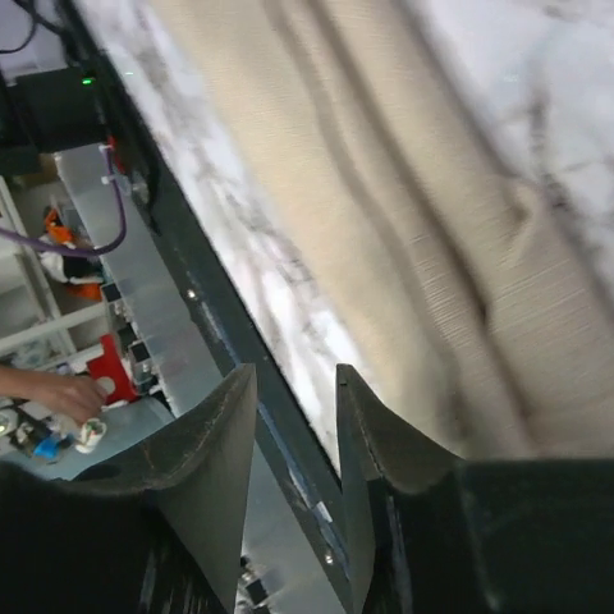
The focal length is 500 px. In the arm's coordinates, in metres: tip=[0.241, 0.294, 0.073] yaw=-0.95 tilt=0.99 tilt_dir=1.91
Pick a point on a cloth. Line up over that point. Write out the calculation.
Cloth: at (481, 325)
Where the gripper would land: (395, 328)
Gap right in the picture ≈ 0.034 m
Gap up in the picture ≈ 0.025 m
Picture right, in the arm's axes = (cos(yaw), sin(yaw)) = (cos(-0.95), sin(-0.95)) = (0.582, -0.813)
Picture up, in the arm's axes = (-sin(yaw), cos(yaw)) = (0.813, 0.582)
Move = gap right × picture right + gap up × picture up = 0.034 × (0.582, -0.813) + 0.025 × (0.813, 0.582) = (0.040, -0.013) m
Target = tip + move = (0.241, 0.294) + (0.040, -0.013) = (0.281, 0.281) m
Length of the move = √(0.040² + (-0.013)²) = 0.042 m
Lined up to begin with (within 0.02 m)? 0.042 ≥ 0.02, so no
